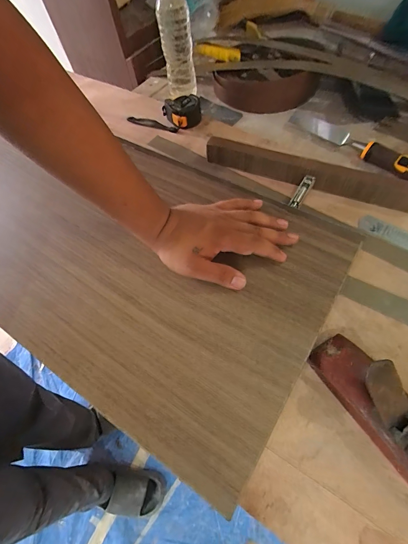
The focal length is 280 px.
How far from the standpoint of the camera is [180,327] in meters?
0.316

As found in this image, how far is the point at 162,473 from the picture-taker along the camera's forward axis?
0.895 metres

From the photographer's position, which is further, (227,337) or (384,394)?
(227,337)

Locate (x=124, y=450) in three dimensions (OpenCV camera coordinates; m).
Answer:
(-0.260, 0.584, 0.914)

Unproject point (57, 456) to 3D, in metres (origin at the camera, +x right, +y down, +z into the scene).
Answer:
(-0.477, 0.599, 0.910)

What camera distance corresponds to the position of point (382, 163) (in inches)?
17.17

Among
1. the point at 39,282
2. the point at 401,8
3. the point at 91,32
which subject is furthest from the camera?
the point at 91,32

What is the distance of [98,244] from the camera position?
1.230 ft

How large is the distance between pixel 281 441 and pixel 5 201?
1.610 ft

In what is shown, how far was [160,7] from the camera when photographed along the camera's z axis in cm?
46.0

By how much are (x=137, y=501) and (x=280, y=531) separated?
750 millimetres

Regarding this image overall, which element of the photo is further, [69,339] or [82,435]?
[82,435]

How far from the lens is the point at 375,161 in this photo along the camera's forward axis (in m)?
0.439

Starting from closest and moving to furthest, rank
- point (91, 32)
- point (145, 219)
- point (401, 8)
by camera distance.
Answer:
point (145, 219) < point (401, 8) < point (91, 32)

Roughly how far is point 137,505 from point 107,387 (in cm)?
75.4

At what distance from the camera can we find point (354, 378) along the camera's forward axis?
0.266 m

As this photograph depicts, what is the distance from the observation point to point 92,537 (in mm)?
837

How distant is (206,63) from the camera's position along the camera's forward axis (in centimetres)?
59.9

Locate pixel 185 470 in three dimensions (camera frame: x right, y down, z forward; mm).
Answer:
(-17, 182, 256)

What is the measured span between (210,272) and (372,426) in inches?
8.29

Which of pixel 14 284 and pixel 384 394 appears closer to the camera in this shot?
pixel 384 394

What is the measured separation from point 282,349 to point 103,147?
0.882ft

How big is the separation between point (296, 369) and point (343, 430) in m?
0.076
